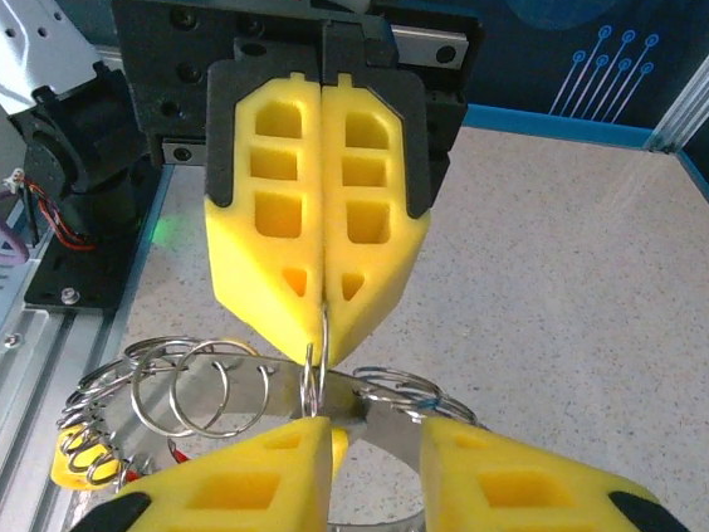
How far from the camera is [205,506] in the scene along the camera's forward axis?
0.068 m

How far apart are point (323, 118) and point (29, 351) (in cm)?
37.5

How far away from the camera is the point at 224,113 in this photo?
0.110 meters

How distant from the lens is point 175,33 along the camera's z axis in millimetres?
123

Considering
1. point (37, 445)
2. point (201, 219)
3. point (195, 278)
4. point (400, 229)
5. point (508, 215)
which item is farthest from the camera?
point (508, 215)

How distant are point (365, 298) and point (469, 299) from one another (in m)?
0.400

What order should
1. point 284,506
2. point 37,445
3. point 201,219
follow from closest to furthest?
point 284,506
point 37,445
point 201,219

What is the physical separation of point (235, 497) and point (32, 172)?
0.391m

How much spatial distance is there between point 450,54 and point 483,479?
0.123m

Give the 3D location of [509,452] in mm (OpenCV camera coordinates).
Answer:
(23, 28, 74)

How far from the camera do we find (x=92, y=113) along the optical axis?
1.153 ft

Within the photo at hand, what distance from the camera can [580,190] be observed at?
0.634 m

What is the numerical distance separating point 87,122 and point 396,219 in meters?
0.324

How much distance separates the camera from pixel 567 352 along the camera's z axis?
46.5cm

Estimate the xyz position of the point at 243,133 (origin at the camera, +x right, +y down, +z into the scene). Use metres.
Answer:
(-0.025, -0.029, 0.109)

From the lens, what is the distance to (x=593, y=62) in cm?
69.8

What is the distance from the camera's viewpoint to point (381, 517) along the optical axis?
349mm

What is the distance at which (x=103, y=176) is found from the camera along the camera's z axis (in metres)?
0.372

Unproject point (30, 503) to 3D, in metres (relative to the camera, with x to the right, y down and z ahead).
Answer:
(-0.207, 0.152, 0.321)

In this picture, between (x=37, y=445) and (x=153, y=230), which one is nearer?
(x=37, y=445)

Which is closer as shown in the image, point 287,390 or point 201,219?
point 287,390

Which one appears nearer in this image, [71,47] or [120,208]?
[71,47]
